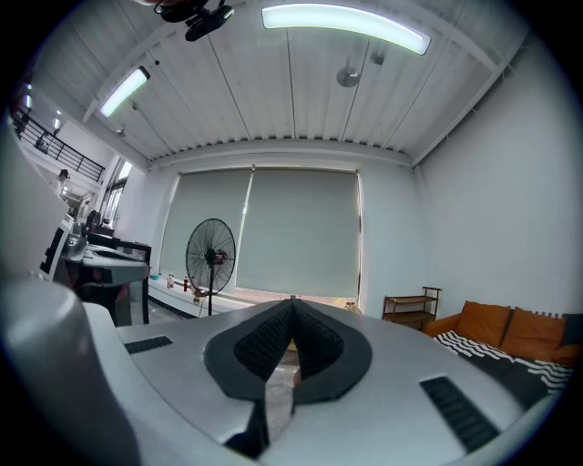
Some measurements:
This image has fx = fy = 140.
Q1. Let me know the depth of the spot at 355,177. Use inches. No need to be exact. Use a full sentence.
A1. In this image, the depth of the spot at 355,177 is roughly 80 inches.

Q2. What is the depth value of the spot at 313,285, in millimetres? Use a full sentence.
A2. The camera is separated from the spot at 313,285 by 1754 millimetres.

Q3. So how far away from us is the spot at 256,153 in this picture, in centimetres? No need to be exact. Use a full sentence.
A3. The distance between the lens and the spot at 256,153 is 200 centimetres.

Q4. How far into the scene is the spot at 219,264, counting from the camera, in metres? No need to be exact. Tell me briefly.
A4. The spot at 219,264 is at a depth of 1.33 metres.

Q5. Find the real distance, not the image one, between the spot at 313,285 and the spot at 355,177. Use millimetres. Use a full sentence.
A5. A straight line from the spot at 313,285 to the spot at 355,177 would be 1777 millimetres long.

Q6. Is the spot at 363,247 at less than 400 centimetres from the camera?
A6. yes

